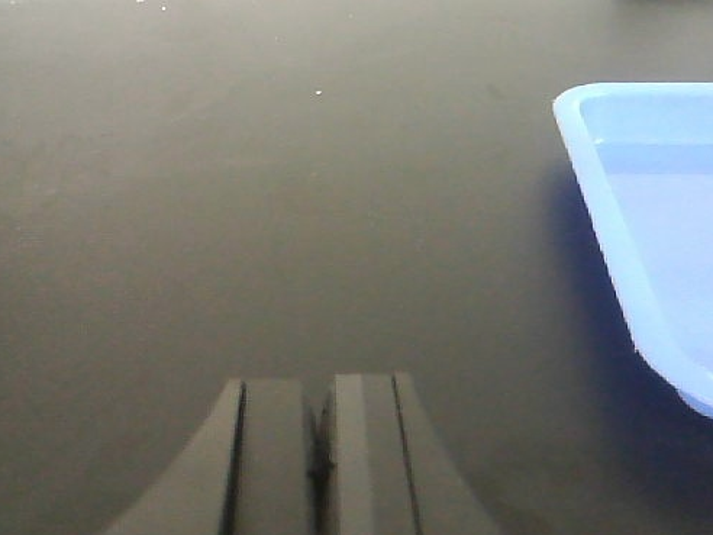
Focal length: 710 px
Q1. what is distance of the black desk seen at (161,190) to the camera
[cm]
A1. 41.4 centimetres

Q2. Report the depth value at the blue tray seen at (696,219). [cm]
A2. 37.6 centimetres

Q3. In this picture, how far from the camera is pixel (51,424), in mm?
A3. 276 millimetres

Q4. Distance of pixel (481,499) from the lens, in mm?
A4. 249 millimetres

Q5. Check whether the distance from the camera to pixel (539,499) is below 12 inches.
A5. yes

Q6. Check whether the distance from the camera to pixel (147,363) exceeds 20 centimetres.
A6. yes

